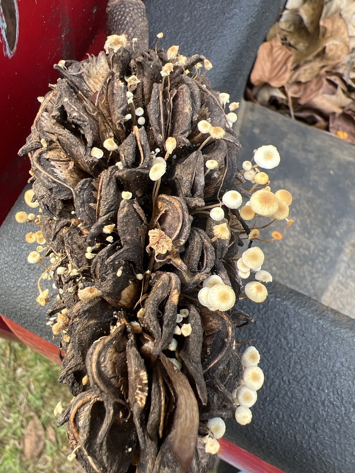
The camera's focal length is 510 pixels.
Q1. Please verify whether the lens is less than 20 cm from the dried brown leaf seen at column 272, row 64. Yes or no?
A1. no

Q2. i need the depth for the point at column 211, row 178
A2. about 22.0 cm

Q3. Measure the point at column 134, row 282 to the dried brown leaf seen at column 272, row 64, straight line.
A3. about 26.9 cm

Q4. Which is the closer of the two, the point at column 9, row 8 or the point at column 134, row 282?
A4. the point at column 134, row 282

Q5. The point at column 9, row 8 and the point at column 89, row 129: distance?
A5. about 11.7 cm

